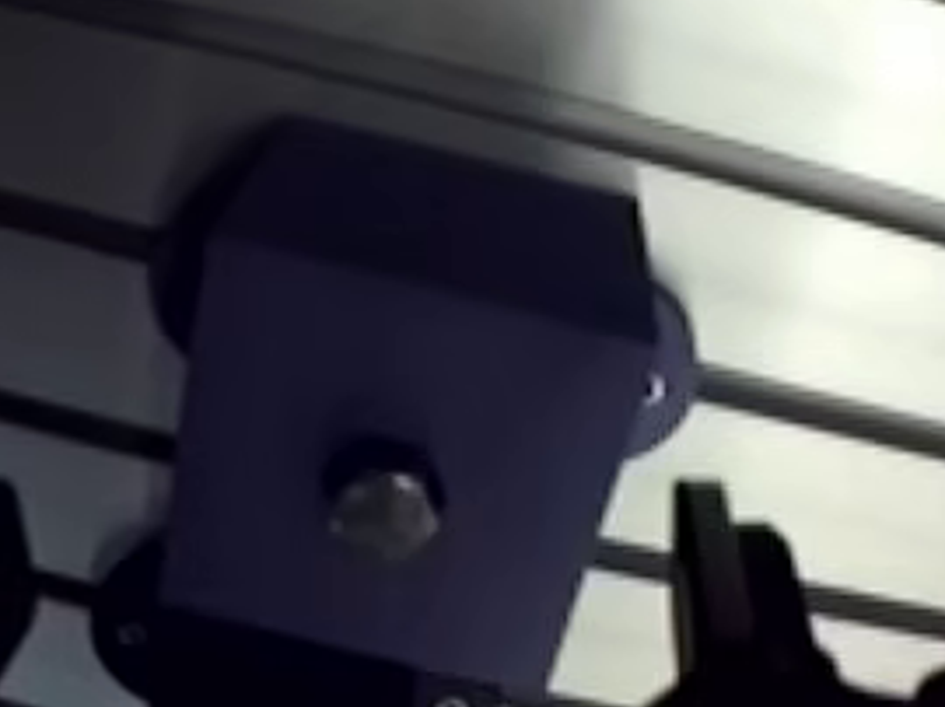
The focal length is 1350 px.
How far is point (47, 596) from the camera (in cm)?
32.4
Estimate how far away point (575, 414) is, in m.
0.22
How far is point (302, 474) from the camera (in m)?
0.23
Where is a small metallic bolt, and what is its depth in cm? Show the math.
Position in the image: (386, 512)
Opposite edges: (350, 479), (419, 548)
Span in the image = sqrt((419 - 350)^2 + (548 - 479)^2) = 98 px
Physical span: about 1.7 cm
Depth = focal length * physical span / span in the image = 1350 * 1.7 / 98 = 23.4 cm
